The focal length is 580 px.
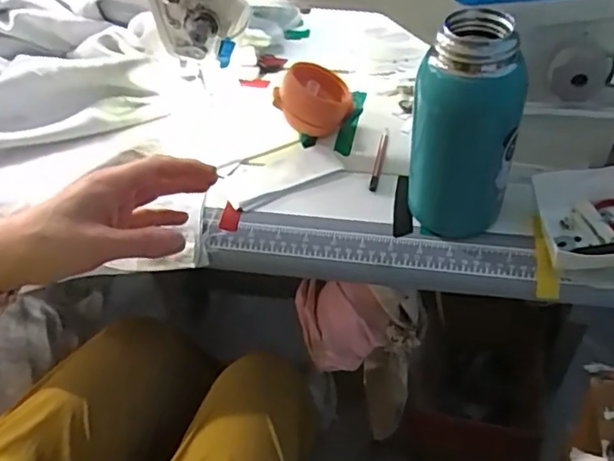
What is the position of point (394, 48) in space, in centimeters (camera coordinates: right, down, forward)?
(10.5, -21.1, 69.1)

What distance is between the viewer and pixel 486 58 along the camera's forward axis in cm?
38.4

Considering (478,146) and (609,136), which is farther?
(609,136)

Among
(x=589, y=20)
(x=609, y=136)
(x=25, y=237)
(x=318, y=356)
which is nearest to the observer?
(x=25, y=237)

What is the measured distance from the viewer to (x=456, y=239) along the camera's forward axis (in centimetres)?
49.4

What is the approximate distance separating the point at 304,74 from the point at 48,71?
0.284 metres

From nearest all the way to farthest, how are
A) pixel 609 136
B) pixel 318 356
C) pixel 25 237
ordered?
pixel 25 237, pixel 609 136, pixel 318 356

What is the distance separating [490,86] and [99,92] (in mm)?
437

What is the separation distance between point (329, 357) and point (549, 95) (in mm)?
353

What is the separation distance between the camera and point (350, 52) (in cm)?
73.7

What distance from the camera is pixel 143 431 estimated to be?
24.20 inches

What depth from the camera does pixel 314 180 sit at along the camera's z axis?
1.845ft

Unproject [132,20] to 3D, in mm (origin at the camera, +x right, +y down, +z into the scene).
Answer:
(-192, -233, 686)

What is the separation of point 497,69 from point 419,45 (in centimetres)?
30.7

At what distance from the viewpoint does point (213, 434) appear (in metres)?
0.576

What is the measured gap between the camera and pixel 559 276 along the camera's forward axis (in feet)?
1.540

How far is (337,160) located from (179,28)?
0.189 meters

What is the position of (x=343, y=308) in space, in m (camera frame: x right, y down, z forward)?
(0.044, 0.091, 0.657)

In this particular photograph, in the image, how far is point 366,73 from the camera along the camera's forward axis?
2.339 feet

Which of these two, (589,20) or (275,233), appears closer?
(589,20)

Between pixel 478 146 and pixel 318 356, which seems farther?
pixel 318 356

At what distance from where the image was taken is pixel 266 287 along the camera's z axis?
123.6 centimetres

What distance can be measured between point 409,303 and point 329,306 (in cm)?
9.5
